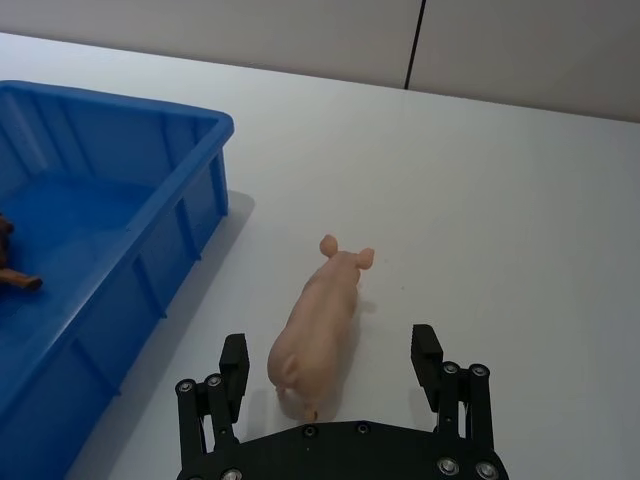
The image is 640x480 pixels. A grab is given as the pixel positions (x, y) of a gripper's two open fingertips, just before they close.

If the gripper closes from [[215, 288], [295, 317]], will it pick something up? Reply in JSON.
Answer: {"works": false, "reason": "finger_hits_object"}

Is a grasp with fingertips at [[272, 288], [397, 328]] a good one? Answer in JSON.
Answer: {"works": true}

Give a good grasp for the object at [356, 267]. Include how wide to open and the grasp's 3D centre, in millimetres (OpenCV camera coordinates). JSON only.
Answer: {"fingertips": [[282, 310], [371, 338]], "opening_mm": 49, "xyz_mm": [4, 44, 208]}

